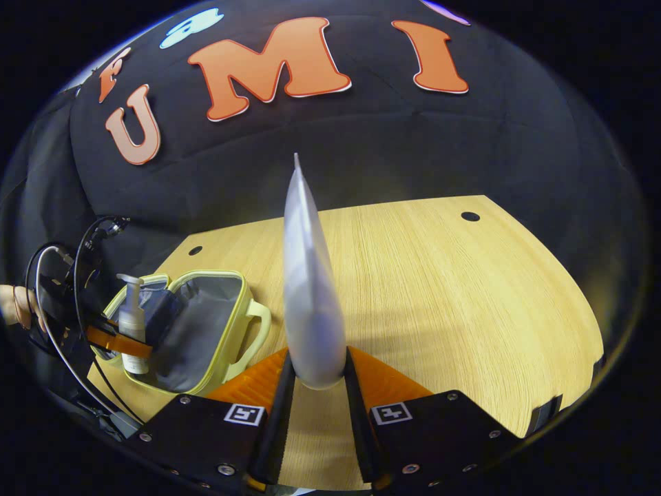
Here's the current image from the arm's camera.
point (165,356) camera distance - 273 mm
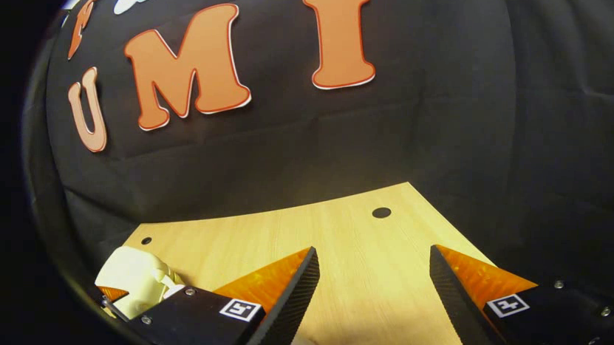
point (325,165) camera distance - 673 mm
